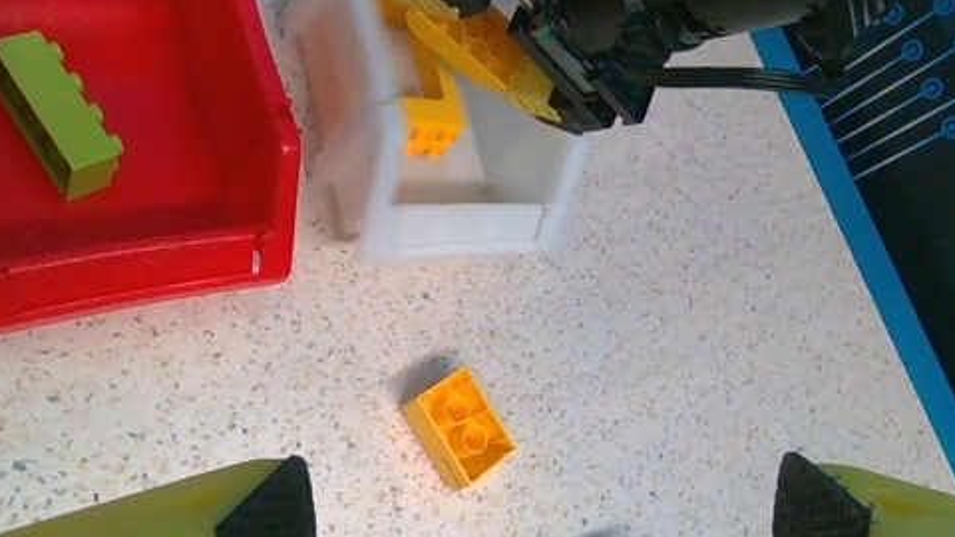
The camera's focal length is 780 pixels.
**Question:** Given that the green lego near column 42, row 98 won't move, must the yellow lego near column 452, row 418 go left or right to reach it?
**Answer:** left

**Question:** With respect to the picture, does the green lego near column 42, row 98 head down or up to reach the yellow lego near column 452, row 418?
**Answer:** down

